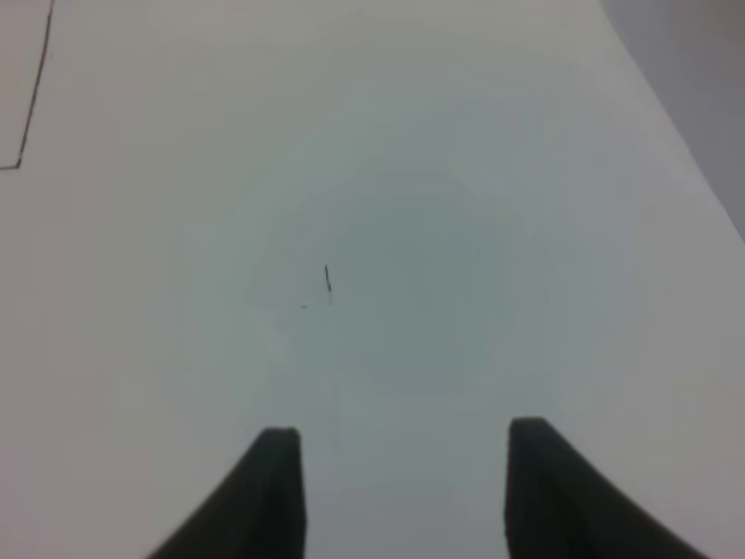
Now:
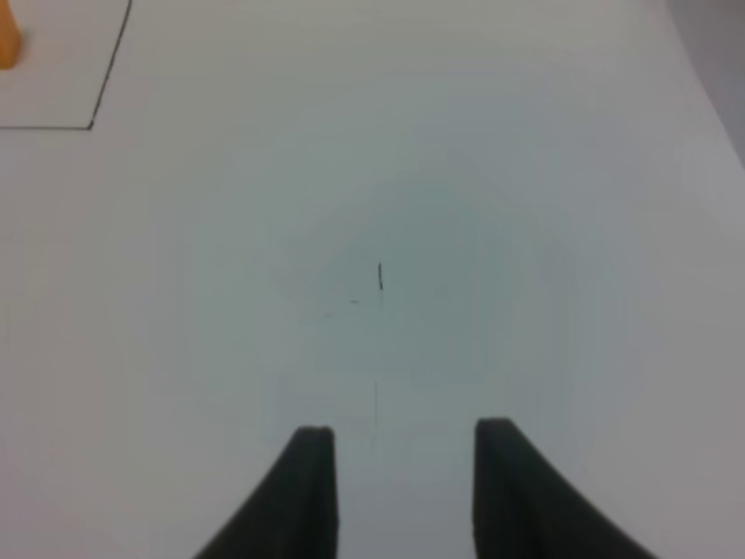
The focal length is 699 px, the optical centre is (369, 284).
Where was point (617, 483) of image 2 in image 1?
[581, 449]
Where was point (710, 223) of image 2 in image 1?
[646, 183]
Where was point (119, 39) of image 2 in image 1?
[39, 72]
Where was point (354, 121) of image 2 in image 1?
[287, 126]
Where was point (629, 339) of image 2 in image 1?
[578, 307]
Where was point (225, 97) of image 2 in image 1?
[153, 117]
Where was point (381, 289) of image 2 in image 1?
[331, 289]
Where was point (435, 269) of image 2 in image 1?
[383, 263]
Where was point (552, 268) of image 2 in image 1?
[497, 247]
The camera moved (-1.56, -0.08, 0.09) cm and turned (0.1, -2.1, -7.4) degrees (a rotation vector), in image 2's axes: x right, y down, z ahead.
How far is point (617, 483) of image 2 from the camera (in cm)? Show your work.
Same point in image 1: (581, 449)
Lens distortion: small
Corrected for the turn = (581, 449) rotated by (-0.1, 2.1, 7.4) degrees = (586, 480)
Shift in x = 586 − 617 = -31 px
Pixels from centre = 586 − 369 = 217 px
Depth = (focal length × move right − pixels from centre × move ahead) ÷ shift = (699 × (-1.56) − 217 × 0.09) ÷ (-31) = (-1090.44 − 19.53) ÷ (-31) = -1109.97 ÷ (-31) = 35.8 cm
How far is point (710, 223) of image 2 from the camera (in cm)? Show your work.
Same point in image 1: (646, 183)
Lens distortion: small
Corrected for the turn = (646, 183) rotated by (-0.1, 2.1, 7.4) degrees = (687, 221)
Shift in x = 687 − 710 = -23 px
Pixels from centre = 687 − 369 = 318 px
Depth = (focal length × move right − pixels from centre × move ahead) ÷ shift = (699 × (-1.56) − 318 × 0.09) ÷ (-23) = (-1090.44 − 28.62) ÷ (-23) = -1119.06 ÷ (-23) = 48.7 cm
